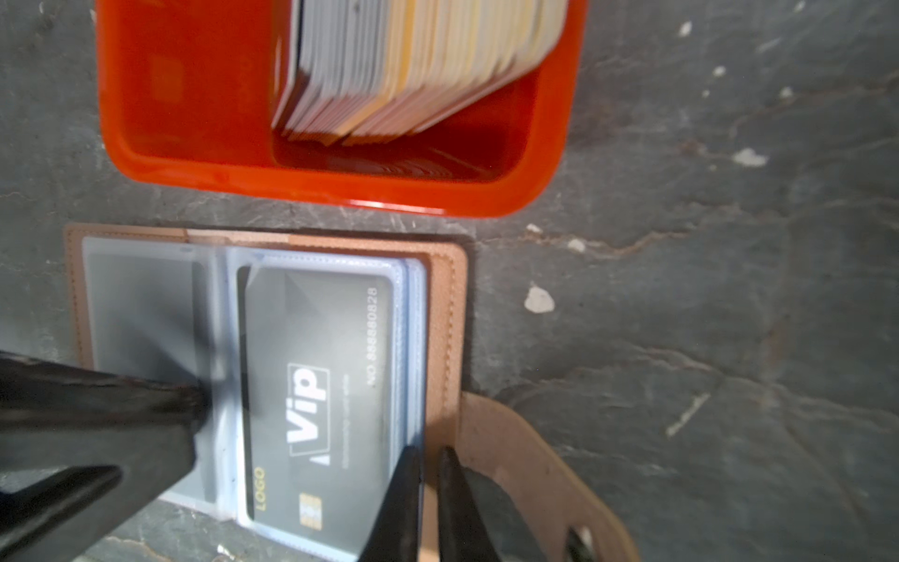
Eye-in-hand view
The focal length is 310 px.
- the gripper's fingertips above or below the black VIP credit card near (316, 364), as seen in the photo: Below.
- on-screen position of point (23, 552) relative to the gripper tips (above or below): Below.
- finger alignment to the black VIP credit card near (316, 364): Left: 0.034 m and up: 0.022 m.
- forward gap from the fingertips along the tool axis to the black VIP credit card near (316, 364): 0.015 m.
